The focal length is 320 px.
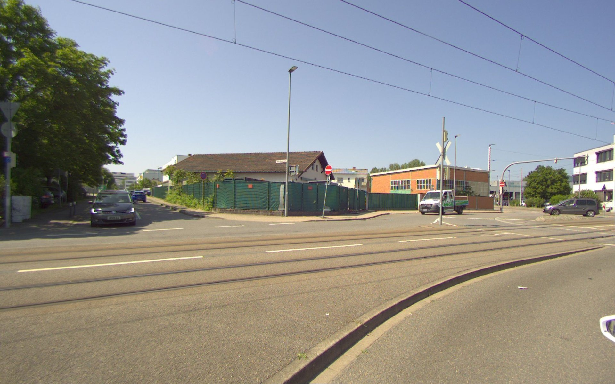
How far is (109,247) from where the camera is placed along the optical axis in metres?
7.27

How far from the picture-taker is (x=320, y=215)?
19.8m

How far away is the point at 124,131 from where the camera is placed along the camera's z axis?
30.1 metres

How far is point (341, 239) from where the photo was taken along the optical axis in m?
9.63

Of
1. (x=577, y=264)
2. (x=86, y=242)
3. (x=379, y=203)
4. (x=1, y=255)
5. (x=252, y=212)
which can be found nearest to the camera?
(x=1, y=255)

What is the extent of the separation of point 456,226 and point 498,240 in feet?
15.5

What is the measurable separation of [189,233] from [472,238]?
386 inches

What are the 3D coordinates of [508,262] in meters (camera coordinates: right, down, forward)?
(4.47, 1.47, 7.08)

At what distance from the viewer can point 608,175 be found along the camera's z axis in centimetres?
5029

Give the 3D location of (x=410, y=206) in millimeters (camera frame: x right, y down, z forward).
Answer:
(12017, 1421, 37676)

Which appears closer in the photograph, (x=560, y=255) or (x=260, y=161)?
(x=560, y=255)

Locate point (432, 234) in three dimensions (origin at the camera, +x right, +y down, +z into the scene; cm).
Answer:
(435, 138, 1119)

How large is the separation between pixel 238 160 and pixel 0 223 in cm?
3214

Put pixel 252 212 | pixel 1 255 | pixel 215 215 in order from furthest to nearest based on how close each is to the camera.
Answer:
pixel 252 212, pixel 215 215, pixel 1 255

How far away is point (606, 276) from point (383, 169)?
4464 centimetres

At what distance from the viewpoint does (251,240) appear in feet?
29.2

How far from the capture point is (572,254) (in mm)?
8250

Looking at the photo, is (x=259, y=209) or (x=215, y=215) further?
(x=259, y=209)

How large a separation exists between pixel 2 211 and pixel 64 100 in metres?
8.85

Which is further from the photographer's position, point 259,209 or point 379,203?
point 379,203

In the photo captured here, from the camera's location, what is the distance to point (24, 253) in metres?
6.36

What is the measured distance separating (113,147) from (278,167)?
56.6ft

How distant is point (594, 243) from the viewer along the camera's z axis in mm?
10082
